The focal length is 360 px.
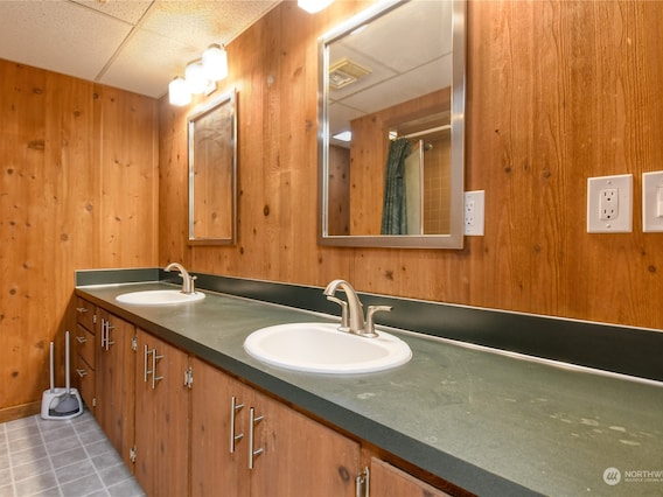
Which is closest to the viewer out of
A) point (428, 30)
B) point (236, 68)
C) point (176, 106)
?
point (428, 30)

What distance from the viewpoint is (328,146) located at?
1475 mm

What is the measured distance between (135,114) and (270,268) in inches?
73.3

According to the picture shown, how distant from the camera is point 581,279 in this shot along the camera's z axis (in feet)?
2.85

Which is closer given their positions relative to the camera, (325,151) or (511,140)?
(511,140)

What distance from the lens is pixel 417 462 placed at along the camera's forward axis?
0.53 m

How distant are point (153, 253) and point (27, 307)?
83cm

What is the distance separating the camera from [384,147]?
1323mm

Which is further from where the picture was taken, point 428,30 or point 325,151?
point 325,151

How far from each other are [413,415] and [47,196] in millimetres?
2684

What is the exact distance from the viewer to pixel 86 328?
2122 millimetres

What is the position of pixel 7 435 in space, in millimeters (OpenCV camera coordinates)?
(-1854, 1071, 1996)

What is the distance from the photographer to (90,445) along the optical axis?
1.91 meters

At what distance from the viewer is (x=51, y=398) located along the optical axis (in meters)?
2.20

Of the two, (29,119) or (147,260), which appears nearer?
(29,119)

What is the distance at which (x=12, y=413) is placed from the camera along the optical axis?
217 cm

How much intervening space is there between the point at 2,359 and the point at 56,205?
1008mm

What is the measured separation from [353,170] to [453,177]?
444mm

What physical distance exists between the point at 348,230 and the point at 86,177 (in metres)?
2.09

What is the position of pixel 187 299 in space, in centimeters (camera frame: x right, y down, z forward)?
(-75, 26, 185)

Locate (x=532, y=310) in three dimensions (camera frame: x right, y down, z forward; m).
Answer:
(0.51, 0.16, 0.94)

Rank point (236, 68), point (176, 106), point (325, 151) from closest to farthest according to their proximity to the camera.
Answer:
point (325, 151), point (236, 68), point (176, 106)

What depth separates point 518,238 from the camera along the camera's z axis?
3.17 ft
